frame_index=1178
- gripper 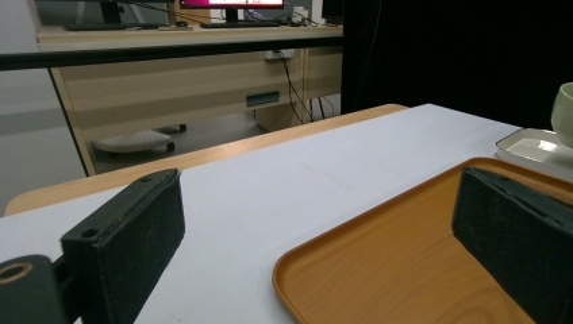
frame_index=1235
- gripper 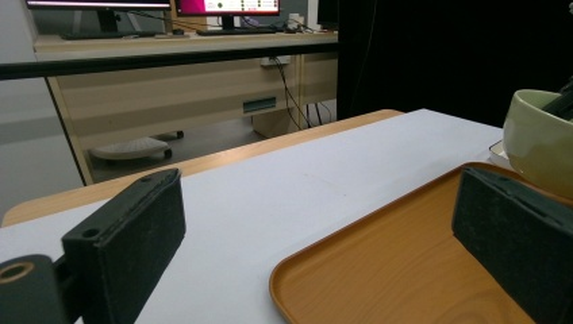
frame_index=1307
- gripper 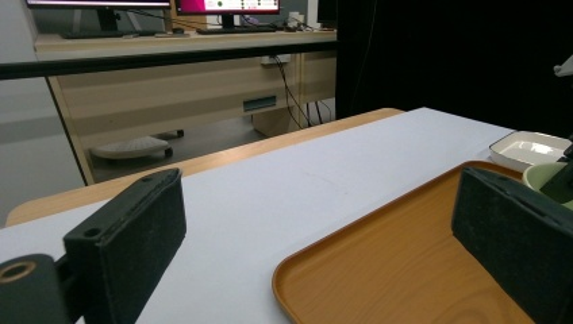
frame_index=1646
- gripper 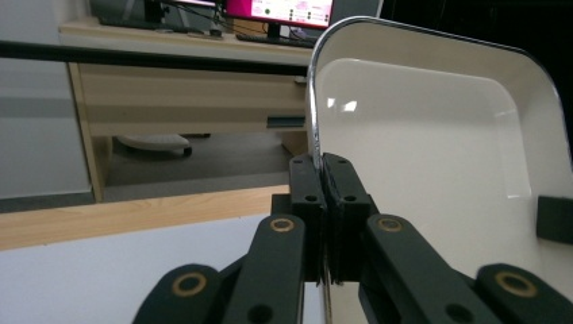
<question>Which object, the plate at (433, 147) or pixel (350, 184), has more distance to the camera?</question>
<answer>The plate at (433, 147).</answer>
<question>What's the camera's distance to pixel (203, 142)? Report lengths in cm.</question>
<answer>202.6 centimetres.</answer>
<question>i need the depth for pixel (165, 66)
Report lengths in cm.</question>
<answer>89.8 centimetres.</answer>
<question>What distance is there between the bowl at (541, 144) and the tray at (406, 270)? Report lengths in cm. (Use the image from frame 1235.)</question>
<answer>15.1 centimetres.</answer>
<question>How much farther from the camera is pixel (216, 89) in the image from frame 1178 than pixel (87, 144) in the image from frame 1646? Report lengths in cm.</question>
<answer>25.4 centimetres.</answer>
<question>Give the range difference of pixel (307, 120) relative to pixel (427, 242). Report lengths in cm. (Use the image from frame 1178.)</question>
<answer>155.4 centimetres.</answer>
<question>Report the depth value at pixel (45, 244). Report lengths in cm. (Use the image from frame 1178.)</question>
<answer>27.7 centimetres.</answer>
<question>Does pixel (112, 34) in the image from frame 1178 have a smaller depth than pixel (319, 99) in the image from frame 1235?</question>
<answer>Yes.</answer>
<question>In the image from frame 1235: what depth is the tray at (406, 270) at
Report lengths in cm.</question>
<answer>25.8 centimetres.</answer>
